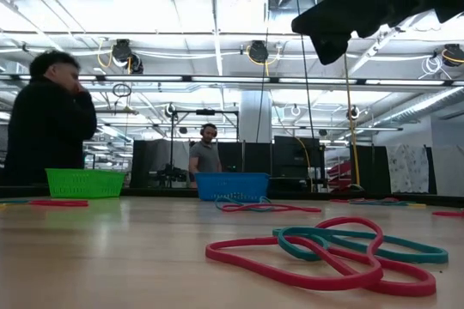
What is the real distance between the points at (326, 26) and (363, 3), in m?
0.040
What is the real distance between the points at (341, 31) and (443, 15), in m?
0.145
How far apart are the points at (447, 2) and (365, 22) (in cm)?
13.3
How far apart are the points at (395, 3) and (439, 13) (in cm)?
9.9
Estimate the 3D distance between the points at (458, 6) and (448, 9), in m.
0.012
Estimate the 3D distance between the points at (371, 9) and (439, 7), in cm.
14.4
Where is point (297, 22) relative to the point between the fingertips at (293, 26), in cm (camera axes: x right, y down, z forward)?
0.4, -0.2, -0.4
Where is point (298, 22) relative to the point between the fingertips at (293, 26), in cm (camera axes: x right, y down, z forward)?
0.5, -0.2, -0.5
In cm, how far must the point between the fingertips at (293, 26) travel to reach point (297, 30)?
0.7
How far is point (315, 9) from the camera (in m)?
0.304
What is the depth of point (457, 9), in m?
0.334
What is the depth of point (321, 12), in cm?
30.3
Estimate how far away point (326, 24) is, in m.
0.302
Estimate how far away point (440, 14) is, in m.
0.354
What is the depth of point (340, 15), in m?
0.300
